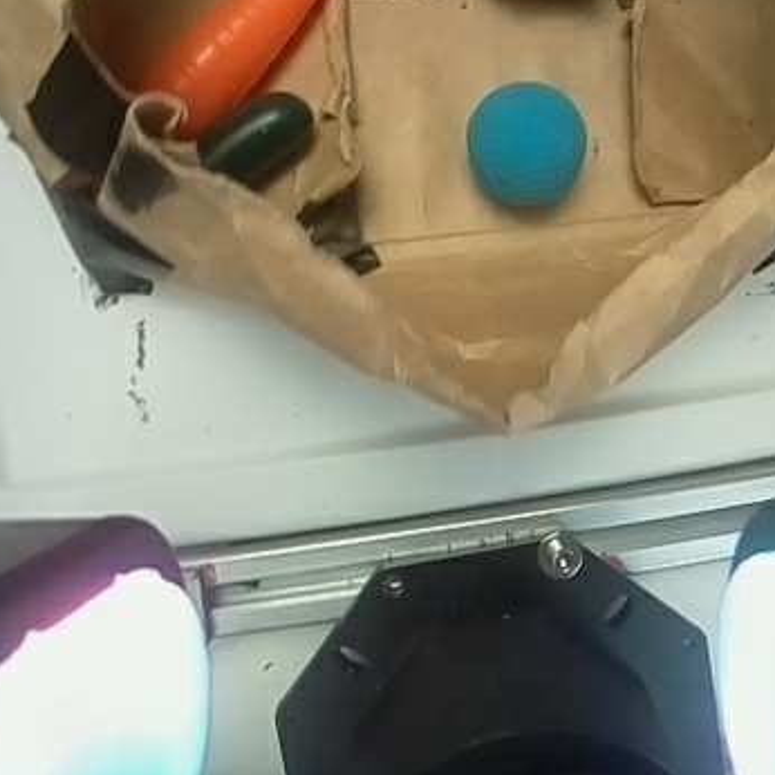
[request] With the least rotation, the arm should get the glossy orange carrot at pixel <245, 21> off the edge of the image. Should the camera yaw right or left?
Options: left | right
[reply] right
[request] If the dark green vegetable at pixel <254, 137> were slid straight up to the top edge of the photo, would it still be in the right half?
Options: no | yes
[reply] no
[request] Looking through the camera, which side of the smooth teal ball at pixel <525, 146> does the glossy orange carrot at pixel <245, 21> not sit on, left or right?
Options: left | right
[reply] right
